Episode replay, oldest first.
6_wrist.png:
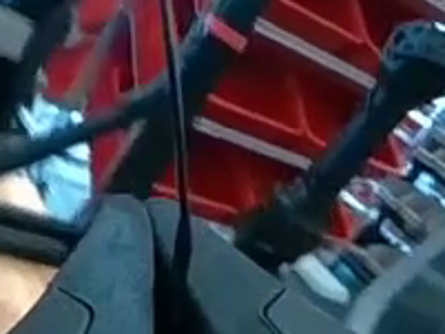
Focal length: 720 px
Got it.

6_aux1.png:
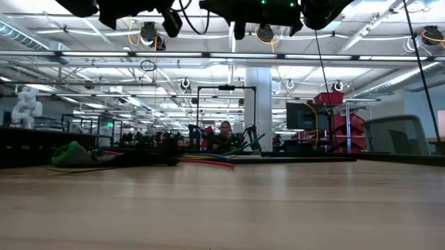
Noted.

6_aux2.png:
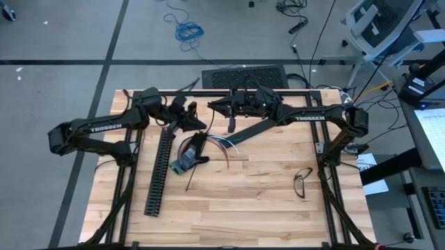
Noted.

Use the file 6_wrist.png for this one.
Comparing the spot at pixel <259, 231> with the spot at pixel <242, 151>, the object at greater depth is the spot at pixel <242, 151>.
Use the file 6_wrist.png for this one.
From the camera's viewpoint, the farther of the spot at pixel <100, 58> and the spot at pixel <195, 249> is the spot at pixel <100, 58>.
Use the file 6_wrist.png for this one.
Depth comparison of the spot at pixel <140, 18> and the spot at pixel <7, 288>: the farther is the spot at pixel <140, 18>.
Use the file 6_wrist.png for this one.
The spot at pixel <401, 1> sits 2.50 m from the camera.
